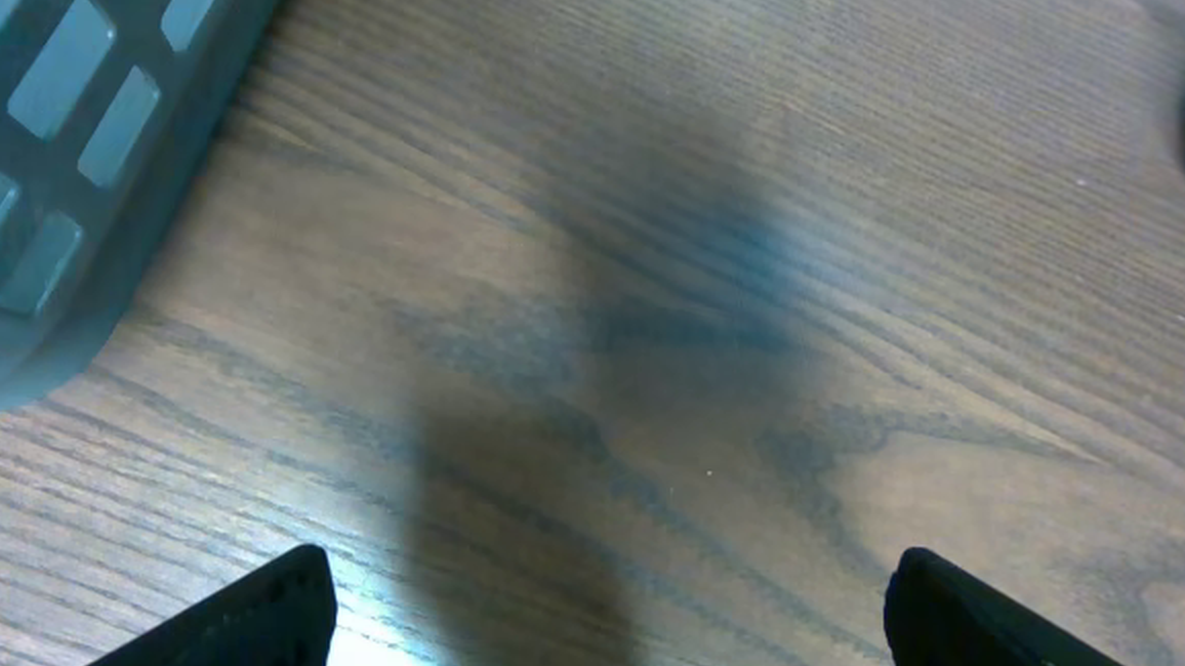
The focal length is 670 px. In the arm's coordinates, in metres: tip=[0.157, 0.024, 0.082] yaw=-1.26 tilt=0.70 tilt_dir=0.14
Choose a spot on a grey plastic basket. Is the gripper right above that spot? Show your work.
Grey plastic basket: at (93, 62)
Spot straight below the gripper: (551, 547)
Offset right in the picture ≈ -0.098 m
Offset up in the picture ≈ 0.096 m
Picture right, in the arm's axes = (cos(yaw), sin(yaw)) = (cos(-1.26), sin(-1.26)) = (0.306, -0.952)
Picture up, in the arm's axes = (-sin(yaw), cos(yaw)) = (0.952, 0.306)
Move = offset right * picture right + offset up * picture up = -0.098 * (0.306, -0.952) + 0.096 * (0.952, 0.306) = (0.061, 0.123) m
Target = tip + move = (0.157, 0.024) + (0.061, 0.123) = (0.218, 0.147) m
Length of the move = sqrt(0.061^2 + 0.123^2) = 0.137 m
Lined up (within 0.02 m)? 0.137 >= 0.02, so no
